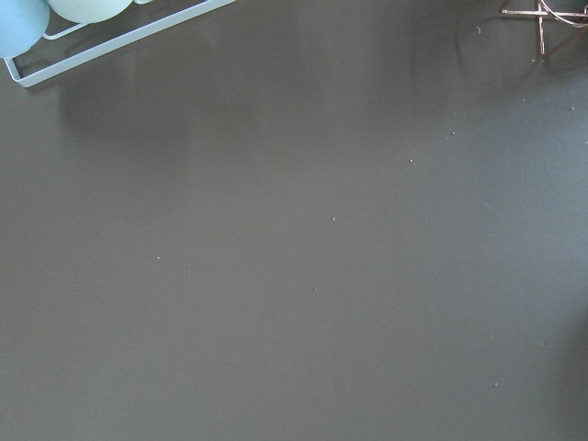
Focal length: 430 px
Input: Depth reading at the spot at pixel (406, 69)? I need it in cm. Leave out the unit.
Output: 40.8
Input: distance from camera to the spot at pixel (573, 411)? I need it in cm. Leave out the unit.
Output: 39.1
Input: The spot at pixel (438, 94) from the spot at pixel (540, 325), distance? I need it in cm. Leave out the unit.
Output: 23.7
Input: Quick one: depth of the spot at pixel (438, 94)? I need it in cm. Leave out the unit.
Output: 40.8
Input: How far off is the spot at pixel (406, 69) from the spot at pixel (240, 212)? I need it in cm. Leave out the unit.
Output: 21.0
